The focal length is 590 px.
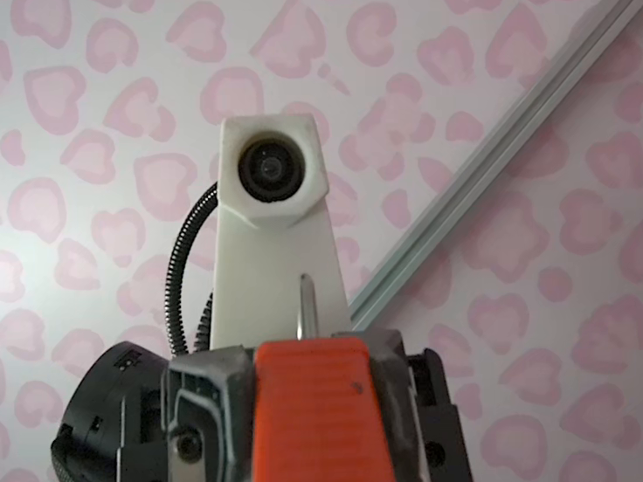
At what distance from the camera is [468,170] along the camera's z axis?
57.4 centimetres

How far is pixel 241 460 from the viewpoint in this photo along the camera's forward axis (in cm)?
9.7

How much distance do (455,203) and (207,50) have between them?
30.1 cm

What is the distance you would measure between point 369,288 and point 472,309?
0.386 feet

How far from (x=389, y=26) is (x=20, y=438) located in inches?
24.08

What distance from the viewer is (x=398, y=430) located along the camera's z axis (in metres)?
0.100

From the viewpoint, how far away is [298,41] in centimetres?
61.1

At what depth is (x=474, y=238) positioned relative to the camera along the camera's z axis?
0.618m

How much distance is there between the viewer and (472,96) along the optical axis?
1.957ft

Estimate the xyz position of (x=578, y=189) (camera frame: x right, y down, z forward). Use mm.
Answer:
(264, -50, 599)

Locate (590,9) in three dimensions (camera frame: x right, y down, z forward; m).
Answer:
(0.264, -0.213, 0.570)

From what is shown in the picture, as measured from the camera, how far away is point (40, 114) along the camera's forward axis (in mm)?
653

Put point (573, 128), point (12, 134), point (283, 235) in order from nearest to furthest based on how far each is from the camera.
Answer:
point (283, 235) → point (573, 128) → point (12, 134)

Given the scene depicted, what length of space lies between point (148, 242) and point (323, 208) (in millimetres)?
502

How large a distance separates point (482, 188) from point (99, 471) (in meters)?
0.435

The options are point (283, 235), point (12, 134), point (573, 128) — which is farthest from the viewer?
point (12, 134)

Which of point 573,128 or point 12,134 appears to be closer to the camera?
point 573,128

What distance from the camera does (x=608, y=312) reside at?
2.008 feet

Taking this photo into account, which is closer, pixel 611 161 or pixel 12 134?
pixel 611 161

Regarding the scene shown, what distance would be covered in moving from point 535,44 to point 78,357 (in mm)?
594

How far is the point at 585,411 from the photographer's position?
2.061ft

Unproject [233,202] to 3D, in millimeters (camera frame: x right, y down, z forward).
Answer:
(-28, -12, 190)

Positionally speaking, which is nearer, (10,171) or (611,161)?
(611,161)
